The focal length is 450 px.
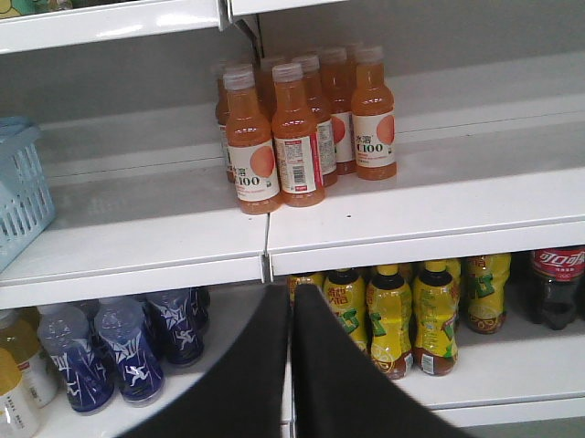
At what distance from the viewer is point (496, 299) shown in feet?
2.483

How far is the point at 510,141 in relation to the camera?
2.573ft

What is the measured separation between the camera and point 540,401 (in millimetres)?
662

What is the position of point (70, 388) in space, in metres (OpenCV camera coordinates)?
(-0.348, 0.291, 0.724)

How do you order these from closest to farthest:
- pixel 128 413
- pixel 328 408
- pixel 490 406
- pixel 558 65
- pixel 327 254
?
1. pixel 328 408
2. pixel 327 254
3. pixel 490 406
4. pixel 128 413
5. pixel 558 65

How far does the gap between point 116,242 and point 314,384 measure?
0.616 metres

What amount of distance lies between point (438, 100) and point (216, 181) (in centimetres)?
42.5

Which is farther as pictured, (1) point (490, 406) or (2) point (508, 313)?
(2) point (508, 313)

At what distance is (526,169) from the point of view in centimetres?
67.7

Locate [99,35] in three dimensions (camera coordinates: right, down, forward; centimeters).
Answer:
(-18.4, -16.3, 43.9)

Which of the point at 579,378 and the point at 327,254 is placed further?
the point at 579,378

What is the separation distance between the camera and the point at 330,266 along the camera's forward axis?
1.852 feet

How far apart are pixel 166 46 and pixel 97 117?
0.190 m

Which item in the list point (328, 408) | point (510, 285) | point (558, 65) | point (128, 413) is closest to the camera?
point (328, 408)

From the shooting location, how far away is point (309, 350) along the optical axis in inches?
3.34

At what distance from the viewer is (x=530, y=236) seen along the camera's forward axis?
542 millimetres

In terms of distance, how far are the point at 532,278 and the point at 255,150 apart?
1.718 feet

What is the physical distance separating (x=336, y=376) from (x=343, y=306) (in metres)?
0.645

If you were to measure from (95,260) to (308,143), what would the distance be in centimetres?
32.3

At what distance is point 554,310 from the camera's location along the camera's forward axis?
76.0cm

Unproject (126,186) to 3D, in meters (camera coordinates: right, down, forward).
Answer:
(-0.300, -0.033, 0.831)

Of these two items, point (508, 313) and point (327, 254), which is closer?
point (327, 254)

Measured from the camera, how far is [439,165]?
73.2 cm
